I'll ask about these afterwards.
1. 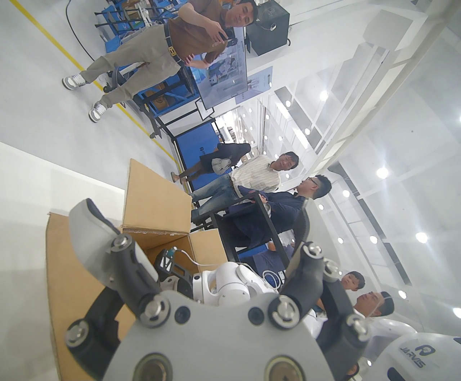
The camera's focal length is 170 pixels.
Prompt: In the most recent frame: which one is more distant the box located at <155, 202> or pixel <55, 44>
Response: pixel <55, 44>

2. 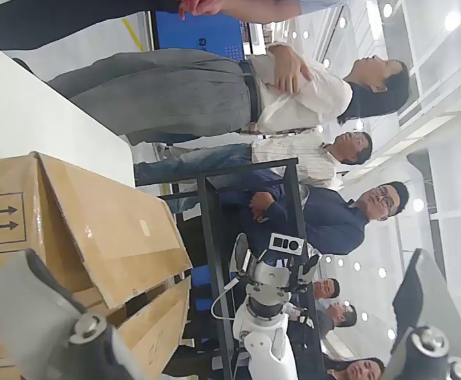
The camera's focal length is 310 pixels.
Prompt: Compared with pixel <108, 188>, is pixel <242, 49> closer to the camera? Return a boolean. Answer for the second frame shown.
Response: false

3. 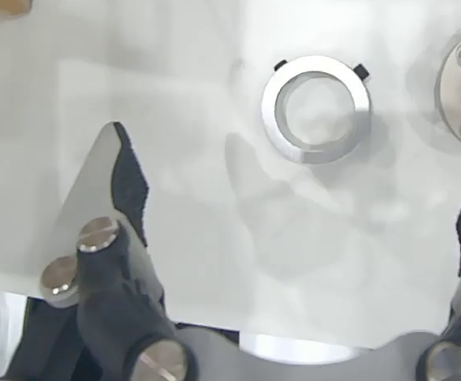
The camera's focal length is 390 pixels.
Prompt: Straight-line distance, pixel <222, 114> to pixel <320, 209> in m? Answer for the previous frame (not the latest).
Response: 0.72

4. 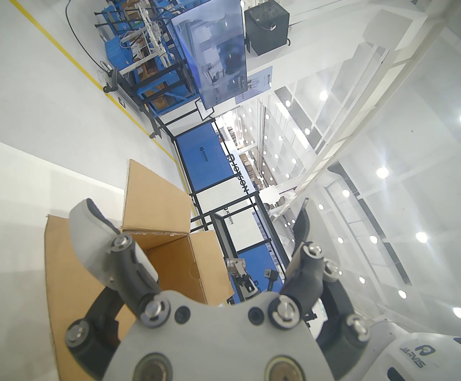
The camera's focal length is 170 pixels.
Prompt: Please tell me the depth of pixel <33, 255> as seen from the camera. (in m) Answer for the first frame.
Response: 0.26

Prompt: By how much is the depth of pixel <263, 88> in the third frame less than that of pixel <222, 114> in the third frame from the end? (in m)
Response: 0.98

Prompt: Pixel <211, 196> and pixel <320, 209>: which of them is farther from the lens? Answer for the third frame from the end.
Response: pixel <320, 209>

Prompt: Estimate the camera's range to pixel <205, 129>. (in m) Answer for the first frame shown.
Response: 3.71

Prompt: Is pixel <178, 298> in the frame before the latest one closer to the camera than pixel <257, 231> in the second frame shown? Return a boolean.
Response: true

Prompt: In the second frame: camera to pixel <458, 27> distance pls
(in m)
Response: 4.27

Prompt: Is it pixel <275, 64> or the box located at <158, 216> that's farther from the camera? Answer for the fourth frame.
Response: pixel <275, 64>

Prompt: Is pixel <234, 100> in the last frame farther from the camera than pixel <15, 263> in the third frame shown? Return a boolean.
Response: true

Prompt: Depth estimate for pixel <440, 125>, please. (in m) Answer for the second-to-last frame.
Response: 0.16

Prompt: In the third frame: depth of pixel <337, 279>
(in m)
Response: 0.20

